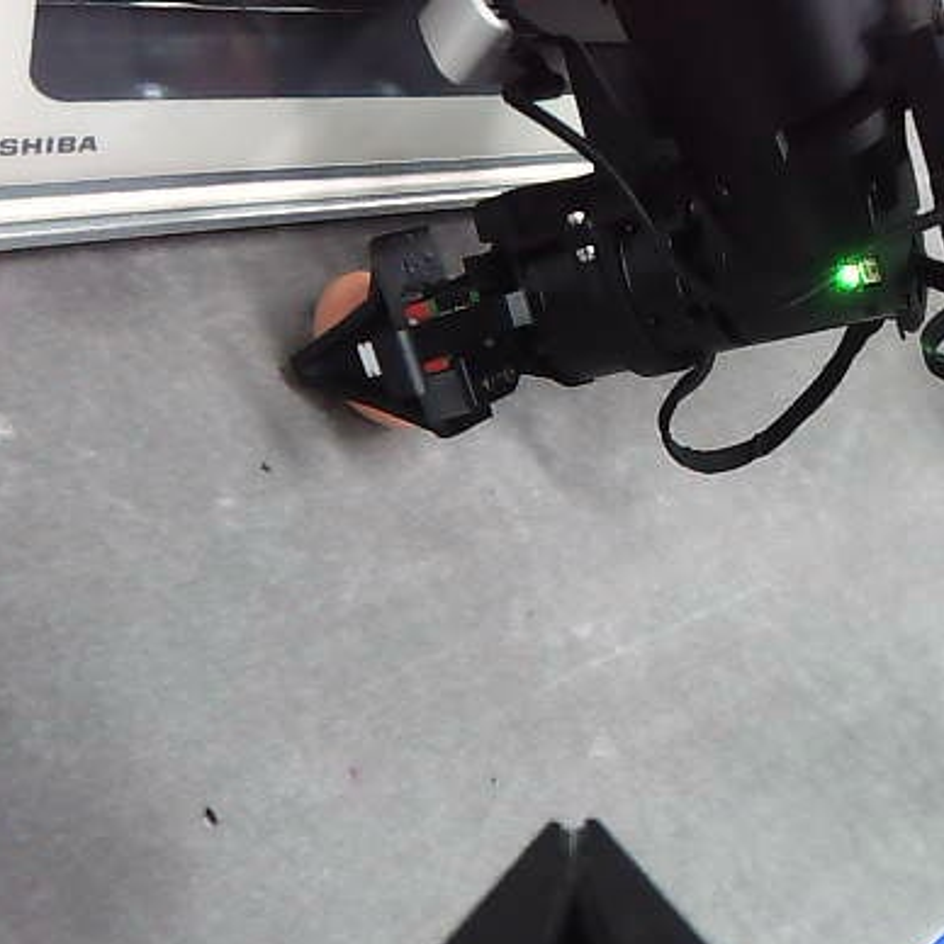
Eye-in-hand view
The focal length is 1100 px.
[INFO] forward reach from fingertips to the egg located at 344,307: 290 millimeters
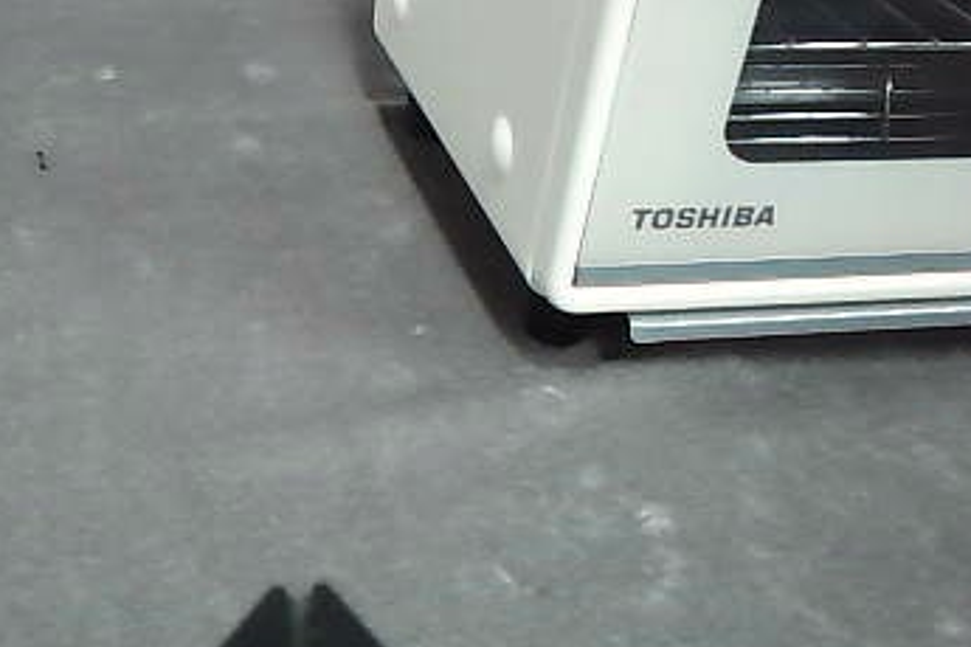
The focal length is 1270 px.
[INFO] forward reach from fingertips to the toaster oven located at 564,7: 224 millimeters
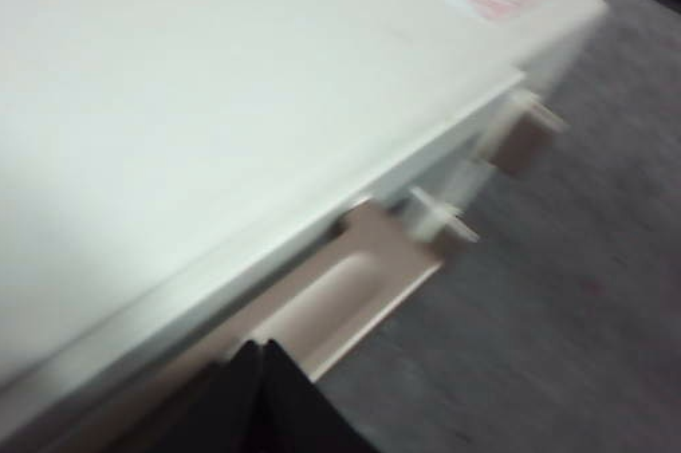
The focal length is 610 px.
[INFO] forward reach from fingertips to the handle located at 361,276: 24 millimeters
